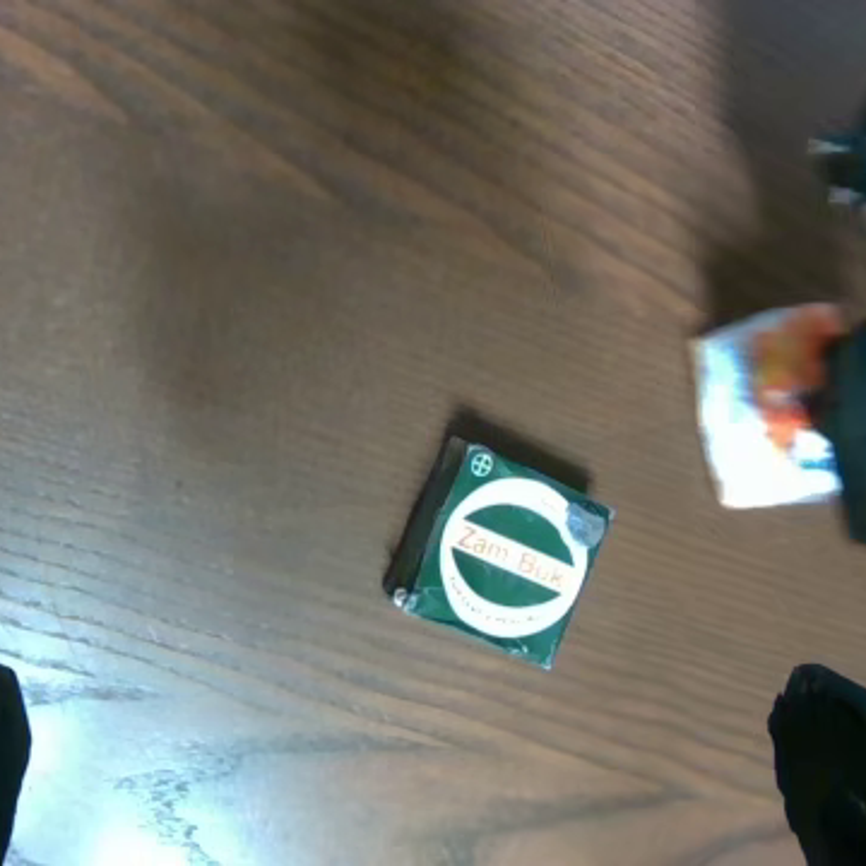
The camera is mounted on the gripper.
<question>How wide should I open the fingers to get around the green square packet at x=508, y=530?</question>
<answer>About 6.5 cm, judging by the image.</answer>
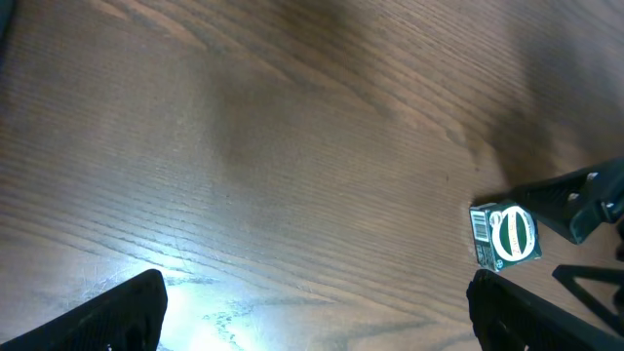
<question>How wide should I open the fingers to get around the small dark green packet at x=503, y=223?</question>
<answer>About 6.1 cm, judging by the image.</answer>
